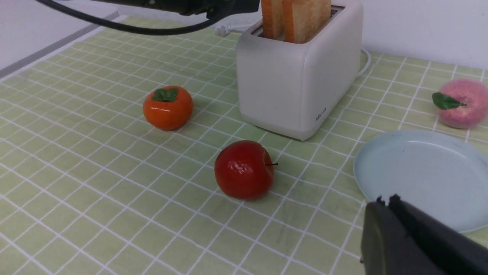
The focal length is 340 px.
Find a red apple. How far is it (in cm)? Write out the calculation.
Location: (244, 170)
Opposite edges: (214, 168), (273, 171)
Apparent size = √((273 - 214)² + (171 - 168)²) = 59 px
True size ≈ 8.1 cm
Depth = focal length · true size / apparent size = 340 · 8.1 / 59 = 46.7 cm
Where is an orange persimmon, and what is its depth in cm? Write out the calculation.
Location: (168, 102)
Opposite edges: (144, 114), (192, 102)
Apparent size = √((192 - 144)² + (114 - 102)²) = 49 px
True size ≈ 8.7 cm
Depth = focal length · true size / apparent size = 340 · 8.7 / 49 = 60.4 cm
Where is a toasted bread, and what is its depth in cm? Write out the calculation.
Location: (270, 22)
Opposite edges: (262, 20), (283, 18)
Apparent size = √((283 - 262)² + (20 - 18)²) = 21 px
True size ≈ 2.9 cm
Depth = focal length · true size / apparent size = 340 · 2.9 / 21 = 47.0 cm
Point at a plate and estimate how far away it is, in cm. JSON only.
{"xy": [417, 164], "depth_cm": 50.3}
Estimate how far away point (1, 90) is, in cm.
82.5
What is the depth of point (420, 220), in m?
0.094
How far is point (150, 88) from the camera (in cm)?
75.8
